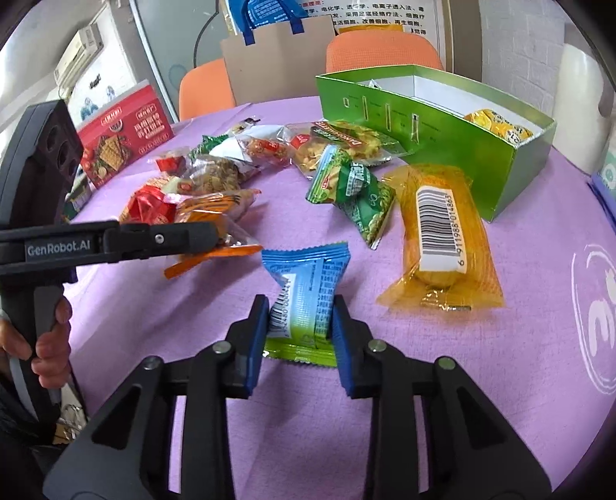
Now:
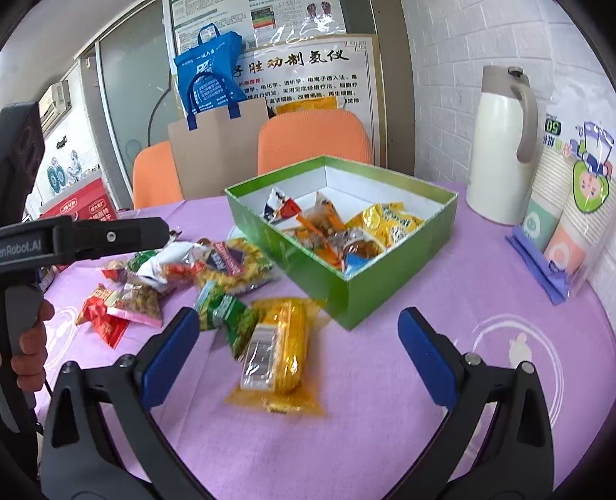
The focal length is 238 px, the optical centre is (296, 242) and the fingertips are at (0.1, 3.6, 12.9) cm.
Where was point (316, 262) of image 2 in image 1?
[474, 129]
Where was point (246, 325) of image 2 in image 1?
[385, 199]
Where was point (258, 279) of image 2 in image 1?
[377, 157]
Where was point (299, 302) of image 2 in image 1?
[455, 171]
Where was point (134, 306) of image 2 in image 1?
[206, 188]
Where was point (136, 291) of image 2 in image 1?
[211, 167]
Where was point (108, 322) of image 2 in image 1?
[164, 215]
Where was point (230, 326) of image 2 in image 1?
[369, 196]
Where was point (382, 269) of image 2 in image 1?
[522, 158]
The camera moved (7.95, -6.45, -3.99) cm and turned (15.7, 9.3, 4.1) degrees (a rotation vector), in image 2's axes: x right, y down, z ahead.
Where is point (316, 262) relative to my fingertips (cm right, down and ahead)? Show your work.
Same point in image 1: (474, 129)
Lens distortion: too large to triangulate
Estimated depth ≈ 18.9 cm
Right of the camera = (x − centre x) × depth ÷ focal length = (316 − 296) × 18.9 ÷ 238 = 1.6 cm
Down from the camera = (y − centre y) × depth ÷ focal length = (262 − 242) × 18.9 ÷ 238 = 1.6 cm
From the fingertips = (right, down, depth) − fingertips = (1.6, 1.6, 18.9) − (0.1, 3.6, 12.9) = (1.5, -2.0, 6.0) cm
Between the fingers? no
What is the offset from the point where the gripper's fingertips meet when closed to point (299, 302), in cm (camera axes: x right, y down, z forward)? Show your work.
Same point in image 1: (455, 171)
Lens distortion: too large to triangulate
Estimated depth ≈ 19.2 cm
Right of the camera ≈ 0.2 cm
Down from the camera ≈ 5.0 cm
From the fingertips = (right, down, depth) − fingertips = (0.2, 5.0, 19.2) − (0.1, 3.6, 12.9) = (0.1, 1.4, 6.3) cm
Between the fingers? no
